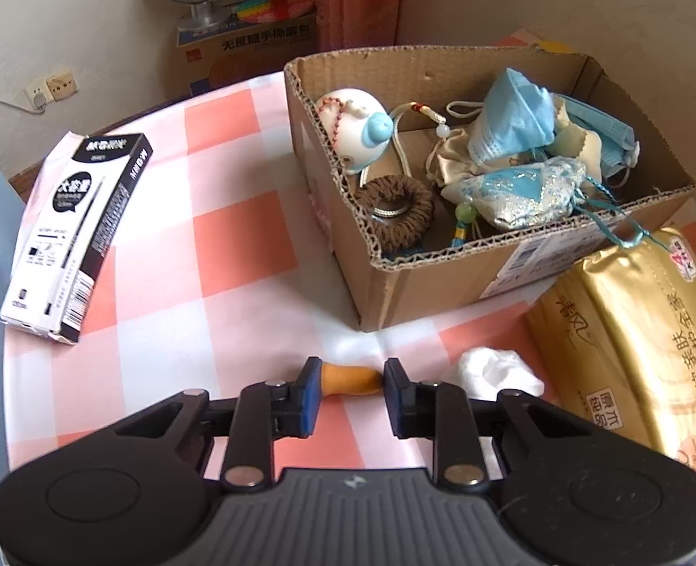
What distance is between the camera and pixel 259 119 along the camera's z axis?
0.811ft

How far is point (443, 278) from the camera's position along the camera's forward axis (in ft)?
0.444

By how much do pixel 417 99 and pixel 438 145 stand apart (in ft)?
0.141

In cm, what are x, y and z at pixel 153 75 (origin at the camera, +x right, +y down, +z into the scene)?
(-57.2, -60.3, 86.4)

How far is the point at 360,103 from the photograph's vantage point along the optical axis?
169mm

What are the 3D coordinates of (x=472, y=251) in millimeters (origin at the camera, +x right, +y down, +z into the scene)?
(43, -11, 123)

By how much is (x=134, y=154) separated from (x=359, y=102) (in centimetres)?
16.1

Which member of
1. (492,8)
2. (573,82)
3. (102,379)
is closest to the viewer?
(102,379)

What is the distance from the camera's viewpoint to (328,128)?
0.172 m

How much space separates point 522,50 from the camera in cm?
19.1

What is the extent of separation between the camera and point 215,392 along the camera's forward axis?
0.553 feet

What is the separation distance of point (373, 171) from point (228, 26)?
30.16 inches

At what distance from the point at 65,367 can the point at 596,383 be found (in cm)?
27.6

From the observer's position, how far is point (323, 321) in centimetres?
18.4

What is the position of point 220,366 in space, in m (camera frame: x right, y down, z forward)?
(-0.063, 0.041, 0.174)

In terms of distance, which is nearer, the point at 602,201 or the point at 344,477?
the point at 344,477

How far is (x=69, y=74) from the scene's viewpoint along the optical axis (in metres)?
0.722

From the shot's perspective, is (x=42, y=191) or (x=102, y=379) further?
(x=42, y=191)

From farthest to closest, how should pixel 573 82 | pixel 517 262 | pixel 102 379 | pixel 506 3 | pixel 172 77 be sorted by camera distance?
1. pixel 172 77
2. pixel 506 3
3. pixel 573 82
4. pixel 102 379
5. pixel 517 262

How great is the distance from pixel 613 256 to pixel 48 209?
0.331m

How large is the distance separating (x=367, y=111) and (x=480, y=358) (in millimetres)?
125

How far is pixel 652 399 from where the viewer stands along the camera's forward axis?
4.09 inches

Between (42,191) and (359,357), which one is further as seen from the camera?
(42,191)
